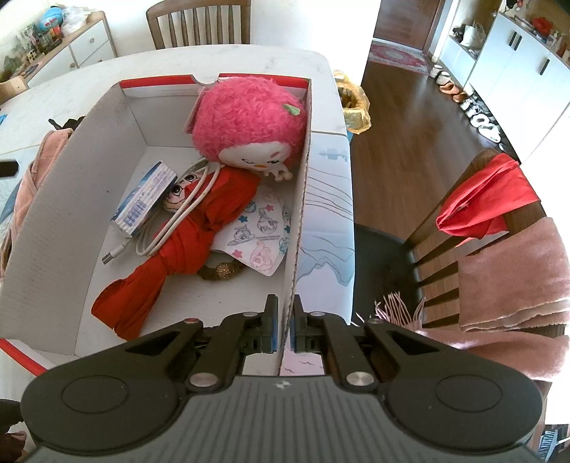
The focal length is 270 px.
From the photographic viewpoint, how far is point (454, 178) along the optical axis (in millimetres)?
1310

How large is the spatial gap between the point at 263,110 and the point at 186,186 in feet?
0.338

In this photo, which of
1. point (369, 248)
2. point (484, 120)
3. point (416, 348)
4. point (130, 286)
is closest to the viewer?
point (416, 348)

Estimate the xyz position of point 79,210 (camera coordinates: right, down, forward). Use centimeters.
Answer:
(-20.1, -2.8, 20.5)

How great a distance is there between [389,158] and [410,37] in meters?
2.059

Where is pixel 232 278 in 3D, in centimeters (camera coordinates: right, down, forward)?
(-4.6, 3.7, 23.9)

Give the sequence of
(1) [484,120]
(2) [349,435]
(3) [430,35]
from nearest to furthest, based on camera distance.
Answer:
1. (2) [349,435]
2. (1) [484,120]
3. (3) [430,35]

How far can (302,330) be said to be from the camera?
9.2 cm

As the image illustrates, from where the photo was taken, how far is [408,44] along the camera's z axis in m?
2.124

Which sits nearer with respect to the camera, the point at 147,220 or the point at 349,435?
the point at 349,435

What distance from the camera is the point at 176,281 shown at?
0.236m

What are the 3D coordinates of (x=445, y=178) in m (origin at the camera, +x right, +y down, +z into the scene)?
(0.940, -0.342, 1.299)

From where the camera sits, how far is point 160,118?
266 mm

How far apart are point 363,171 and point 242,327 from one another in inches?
51.82

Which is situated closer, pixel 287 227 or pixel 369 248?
pixel 287 227

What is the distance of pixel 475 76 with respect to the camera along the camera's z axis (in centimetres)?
154.0

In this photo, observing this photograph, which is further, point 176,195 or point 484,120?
point 484,120

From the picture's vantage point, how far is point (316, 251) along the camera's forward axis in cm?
25.5

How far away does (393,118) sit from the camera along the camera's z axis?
1509 millimetres

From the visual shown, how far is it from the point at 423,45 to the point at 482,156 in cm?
292.8

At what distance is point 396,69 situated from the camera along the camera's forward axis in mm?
1866

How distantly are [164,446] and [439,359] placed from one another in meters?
0.066

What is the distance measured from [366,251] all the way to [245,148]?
18.71 inches
